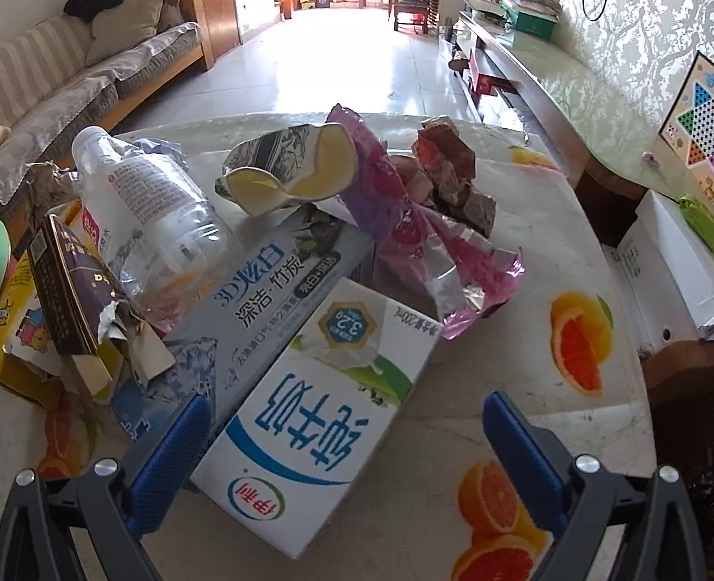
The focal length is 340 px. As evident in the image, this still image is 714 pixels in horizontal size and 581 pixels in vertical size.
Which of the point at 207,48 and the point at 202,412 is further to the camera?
the point at 207,48

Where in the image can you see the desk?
(513,394)

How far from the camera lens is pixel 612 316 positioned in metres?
0.174

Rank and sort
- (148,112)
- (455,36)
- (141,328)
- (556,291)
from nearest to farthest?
(141,328) → (556,291) → (148,112) → (455,36)

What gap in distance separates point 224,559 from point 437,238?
0.608ft

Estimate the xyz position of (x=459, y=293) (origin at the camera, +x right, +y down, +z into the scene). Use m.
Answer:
(0.047, 0.001, 0.147)

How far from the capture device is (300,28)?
7.475 feet

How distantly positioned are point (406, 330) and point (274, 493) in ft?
0.257

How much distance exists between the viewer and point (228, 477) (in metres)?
0.098

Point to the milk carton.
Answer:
(317, 421)

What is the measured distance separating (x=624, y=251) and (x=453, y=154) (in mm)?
452

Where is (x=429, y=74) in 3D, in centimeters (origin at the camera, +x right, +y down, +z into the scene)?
(40.1, -117.0, 151.5)

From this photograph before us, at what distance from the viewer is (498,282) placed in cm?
15.2

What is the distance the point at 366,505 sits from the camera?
0.401 feet

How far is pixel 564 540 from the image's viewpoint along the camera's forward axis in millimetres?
41

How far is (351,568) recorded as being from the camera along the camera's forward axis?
10.5 cm

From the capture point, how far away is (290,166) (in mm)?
178

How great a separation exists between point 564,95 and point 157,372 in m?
0.826
